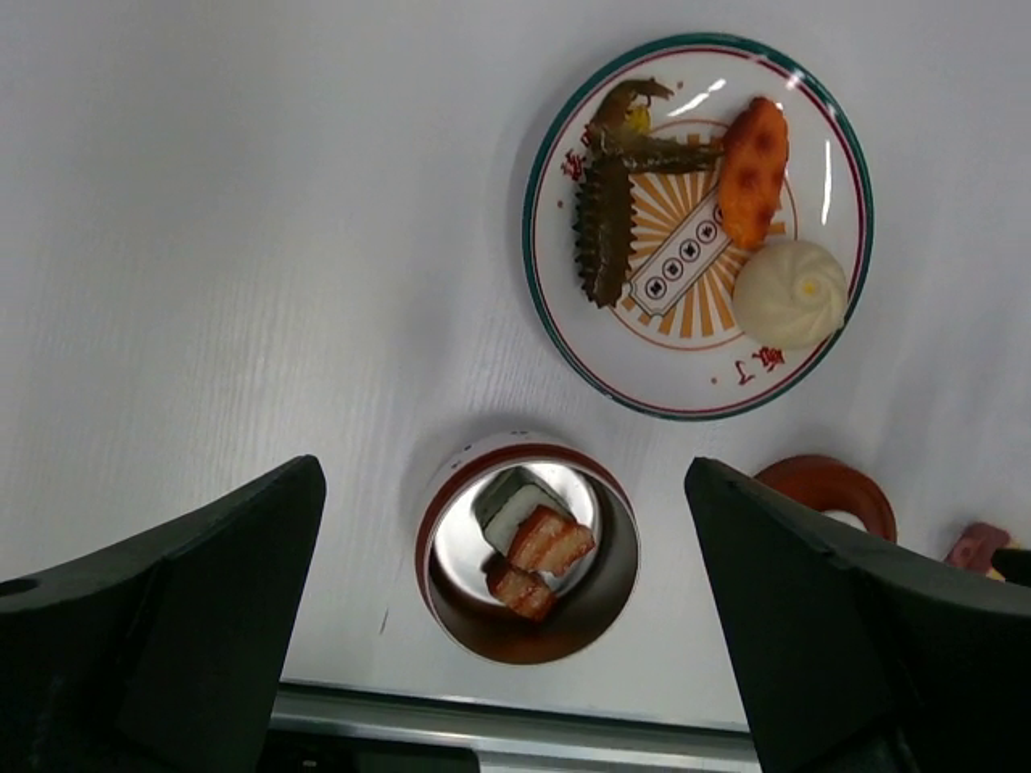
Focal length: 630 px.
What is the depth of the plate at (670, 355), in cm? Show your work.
Real size ≈ 19.9 cm
Opposite edges: (698, 34), (698, 419)
Size in pixels = 419 - 34 = 385 px
Depth = focal length · real size / size in pixels = 630 · 19.9 / 385 = 32.6 cm
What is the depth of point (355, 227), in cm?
31.7
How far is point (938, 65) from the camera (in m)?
0.362
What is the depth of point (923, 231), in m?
0.379
